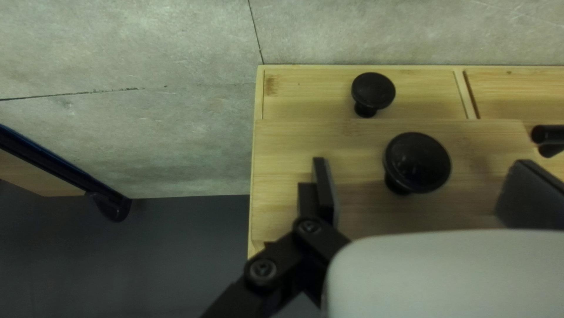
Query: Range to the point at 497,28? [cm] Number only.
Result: 23.0
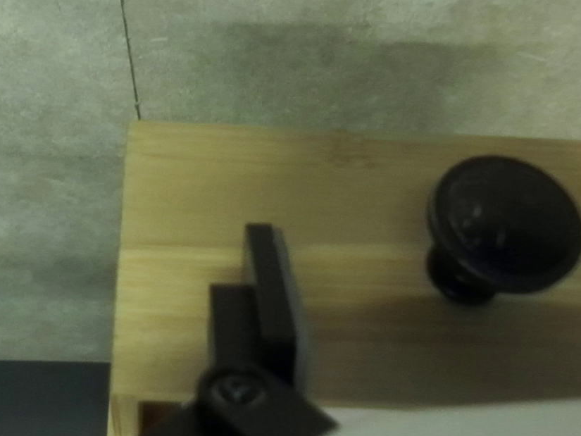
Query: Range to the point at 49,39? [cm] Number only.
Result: 27.6
